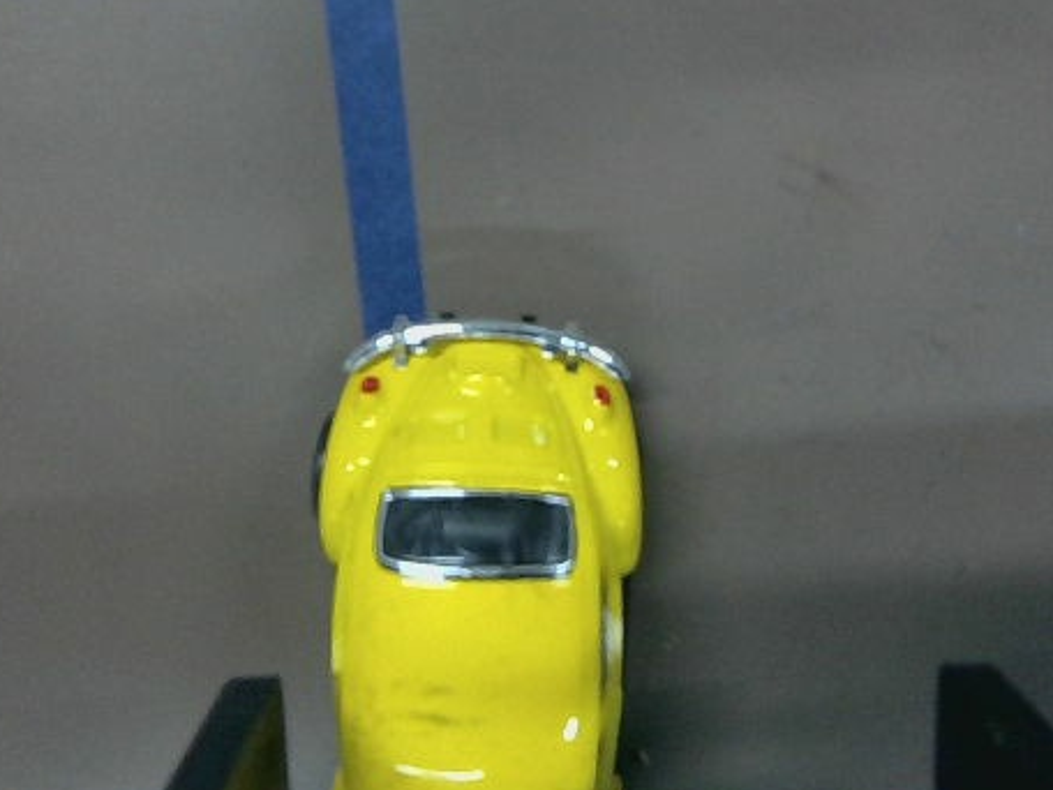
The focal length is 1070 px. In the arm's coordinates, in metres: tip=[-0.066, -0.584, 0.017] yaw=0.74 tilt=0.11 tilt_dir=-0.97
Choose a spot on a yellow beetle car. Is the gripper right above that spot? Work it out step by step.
Yellow beetle car: at (476, 458)
Where the gripper would land: (605, 701)
Offset right in the image ≈ -0.017 m
Offset up in the image ≈ 0.042 m
Image right, in the arm's axes = (cos(yaw), sin(yaw)) = (cos(0.74), sin(0.74)) = (0.738, 0.674)
Image up, in the arm's axes = (-sin(yaw), cos(yaw)) = (-0.674, 0.738)
Move = offset right · image right + offset up · image up = -0.017 · (0.738, 0.674) + 0.042 · (-0.674, 0.738) = (-0.041, 0.020) m
New position = tip + move = (-0.066, -0.584) + (-0.041, 0.020) = (-0.107, -0.564) m
Length of the move = √((-0.041)² + 0.020²) = 0.046 m
Lined up (within 0.02 m)? 0.046 ≥ 0.02, so no
